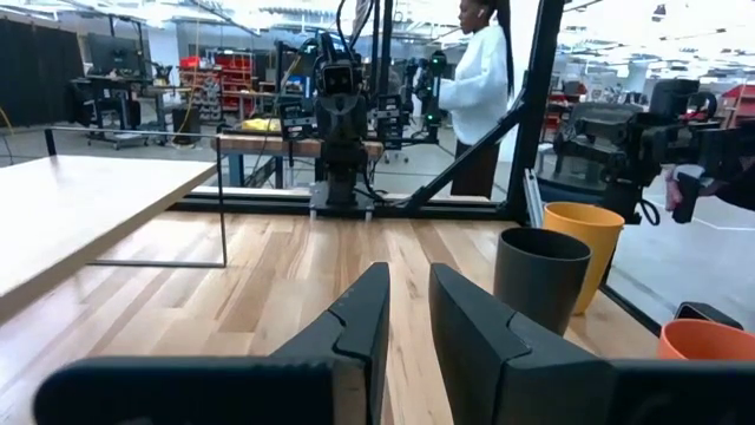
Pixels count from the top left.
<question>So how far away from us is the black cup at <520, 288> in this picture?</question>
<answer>about 12.8 inches</answer>
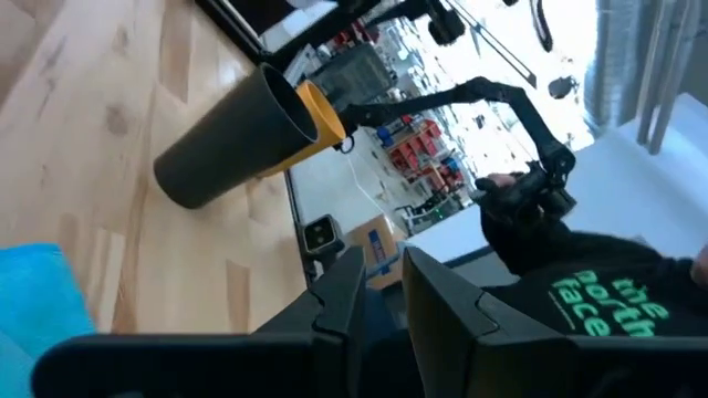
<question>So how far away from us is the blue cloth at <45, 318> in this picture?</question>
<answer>about 7.0 inches</answer>
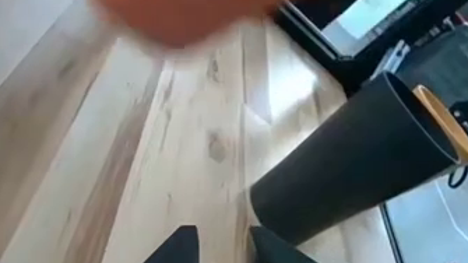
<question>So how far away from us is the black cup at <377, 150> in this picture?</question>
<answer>about 11.3 inches</answer>
